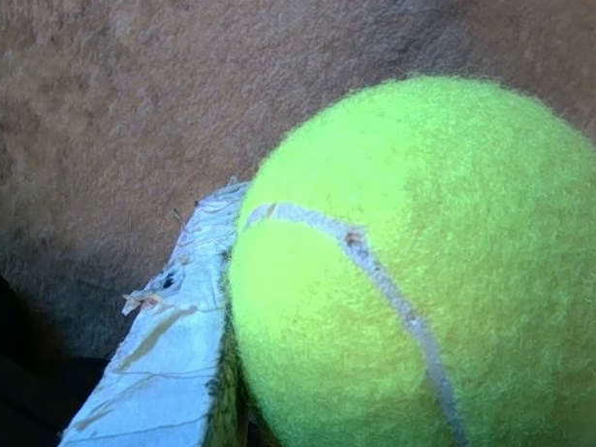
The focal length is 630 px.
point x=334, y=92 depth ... 45 cm
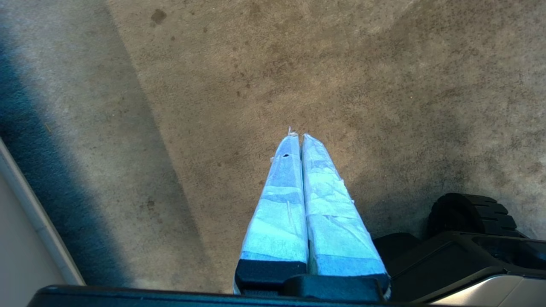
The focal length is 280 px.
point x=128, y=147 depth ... 49 cm
